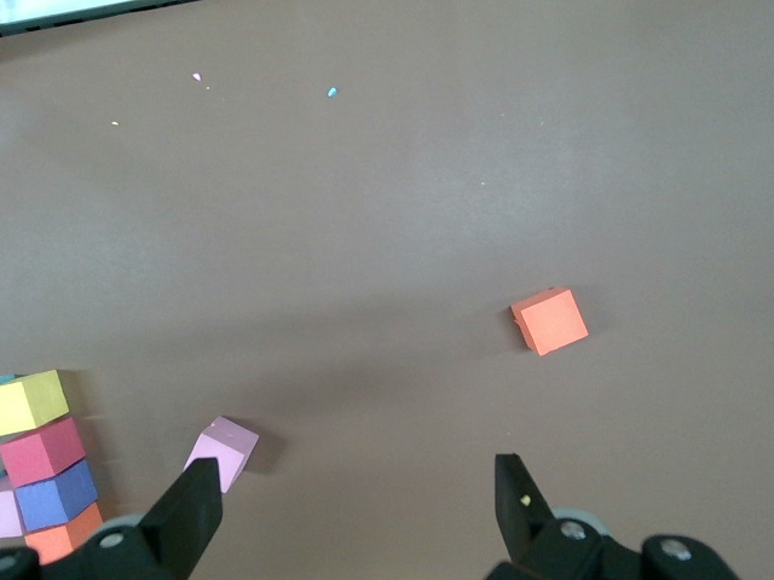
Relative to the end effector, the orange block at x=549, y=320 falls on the right.
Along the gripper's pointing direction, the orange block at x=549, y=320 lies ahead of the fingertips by 0.376 m.
